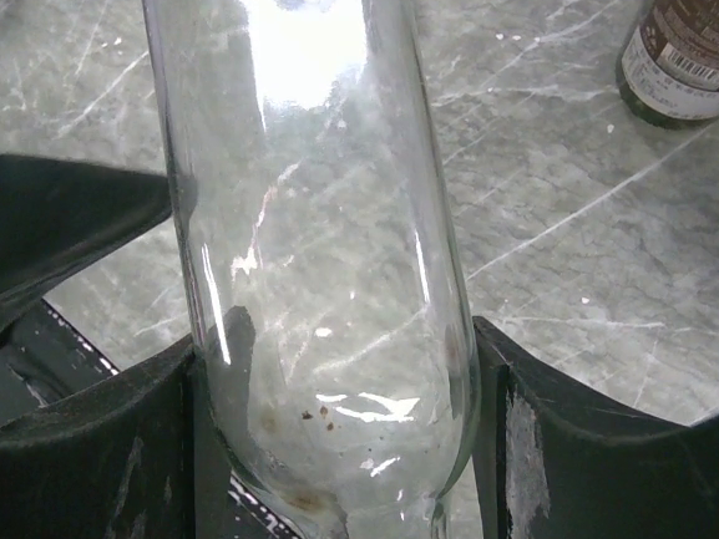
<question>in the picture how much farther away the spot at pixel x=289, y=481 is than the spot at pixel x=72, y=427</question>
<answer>4 cm more distance.</answer>
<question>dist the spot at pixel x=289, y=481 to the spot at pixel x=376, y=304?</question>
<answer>I'd say 4 cm.</answer>
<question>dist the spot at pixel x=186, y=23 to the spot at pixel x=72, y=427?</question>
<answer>It comes to 10 cm.</answer>
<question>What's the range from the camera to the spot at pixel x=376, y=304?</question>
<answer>12 cm.</answer>
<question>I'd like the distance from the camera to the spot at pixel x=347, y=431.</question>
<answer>I'd estimate 11 cm.</answer>
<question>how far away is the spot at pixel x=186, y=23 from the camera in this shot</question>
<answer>I'd estimate 13 cm.</answer>
